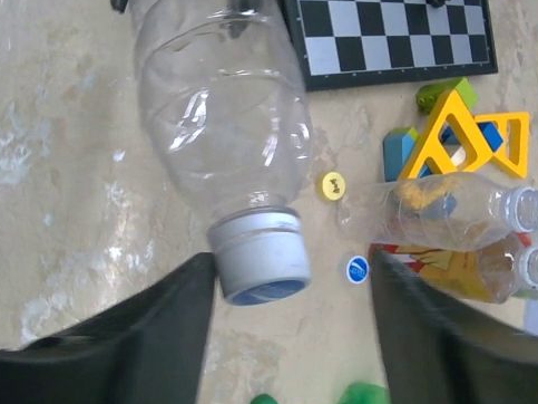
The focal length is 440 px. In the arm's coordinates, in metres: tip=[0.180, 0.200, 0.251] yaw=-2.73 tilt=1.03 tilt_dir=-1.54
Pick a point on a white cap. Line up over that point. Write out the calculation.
White cap: pixel (257, 246)
Going straight down, the gripper lands at: (290, 260)
Error right in the image ≈ -0.017 m
Error up in the image ≈ 0.006 m
Image right, in the arm's axes = (cos(yaw), sin(yaw)) = (cos(-2.73), sin(-2.73)) = (-0.916, -0.400)
Image up, in the arm's axes = (-sin(yaw), cos(yaw)) = (0.400, -0.916)
Move = error right × image right + error up × image up = -0.017 × (-0.916, -0.400) + 0.006 × (0.400, -0.916) = (0.018, 0.001) m
New position = tip + move = (0.180, 0.200) + (0.018, 0.001) = (0.198, 0.201) m
Distance to move = √(0.018² + 0.001²) = 0.018 m
Lined up already (within 0.02 m)? 0.018 < 0.02, so yes
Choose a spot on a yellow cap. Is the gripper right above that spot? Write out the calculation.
Yellow cap: pixel (332, 183)
Going straight down, the gripper lands at: (290, 260)
Error right in the image ≈ 0.189 m
Error up in the image ≈ 0.055 m
Image right, in the arm's axes = (cos(yaw), sin(yaw)) = (cos(-2.73), sin(-2.73)) = (-0.916, -0.400)
Image up, in the arm's axes = (-sin(yaw), cos(yaw)) = (0.400, -0.916)
Move = error right × image right + error up × image up = 0.189 × (-0.916, -0.400) + 0.055 × (0.400, -0.916) = (-0.151, -0.126) m
New position = tip + move = (0.180, 0.200) + (-0.151, -0.126) = (0.029, 0.074) m
Distance to move = √((-0.151)² + (-0.126)²) = 0.197 m
Lined up (within 0.02 m)? 0.197 ≥ 0.02, so no
